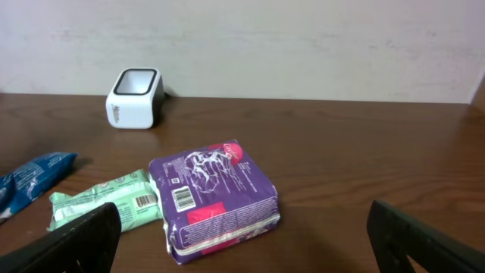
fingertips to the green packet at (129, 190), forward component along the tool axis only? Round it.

Roughly 16 centimetres ahead of the tips.

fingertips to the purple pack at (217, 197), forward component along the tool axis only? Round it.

Roughly 12 centimetres ahead of the tips.

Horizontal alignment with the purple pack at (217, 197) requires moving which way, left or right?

Should be left.

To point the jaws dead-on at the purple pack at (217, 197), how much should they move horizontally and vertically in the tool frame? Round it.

To line the gripper up with the purple pack at (217, 197) in its own frame, it should move 2 centimetres to the left and 8 centimetres down.

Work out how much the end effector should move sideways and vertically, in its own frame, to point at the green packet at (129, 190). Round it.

Shift 13 centimetres to the left and 11 centimetres down.

